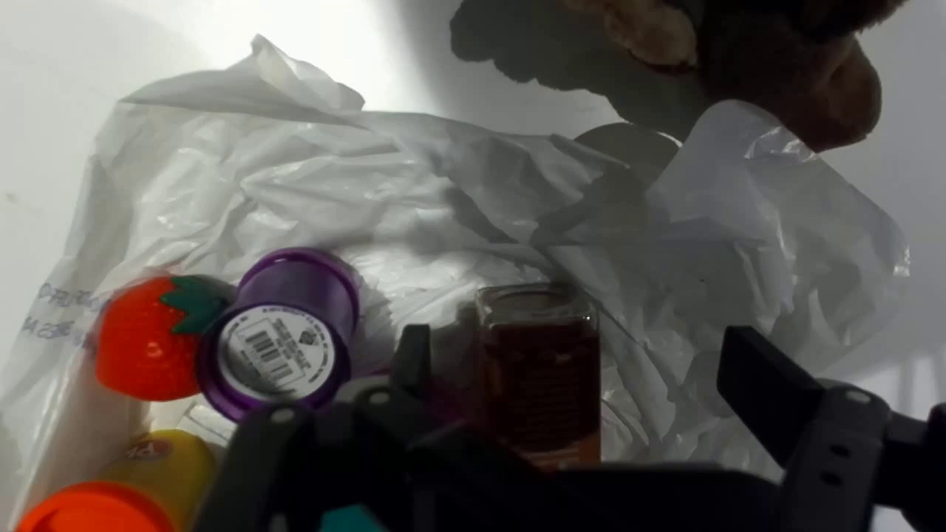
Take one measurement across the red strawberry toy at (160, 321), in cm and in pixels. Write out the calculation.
Physical size ≈ 4.3 cm
Edges: (136, 398), (175, 277)
Size in the image = √((175 − 136)² + (398 − 277)²) = 127 px
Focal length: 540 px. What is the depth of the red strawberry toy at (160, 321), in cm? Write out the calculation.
Distance = focal length × physical size / size in the image = 540 × 4.3 / 127 = 18.3 cm
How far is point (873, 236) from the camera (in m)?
0.178
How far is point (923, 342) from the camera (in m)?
0.250
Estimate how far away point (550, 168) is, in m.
0.173
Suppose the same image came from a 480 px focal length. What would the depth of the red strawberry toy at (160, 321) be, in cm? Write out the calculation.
Distance = focal length × physical size / size in the image = 480 × 4.3 / 127 = 16.3 cm
